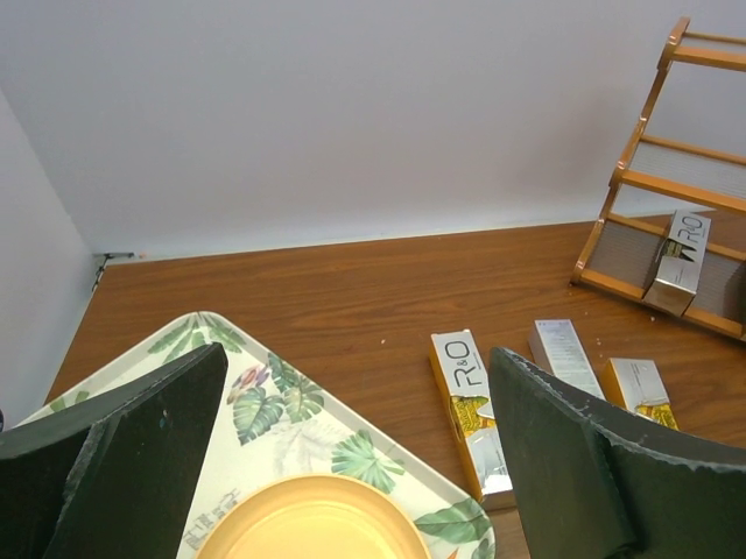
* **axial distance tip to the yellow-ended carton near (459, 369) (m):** 0.175
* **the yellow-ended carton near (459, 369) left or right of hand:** right
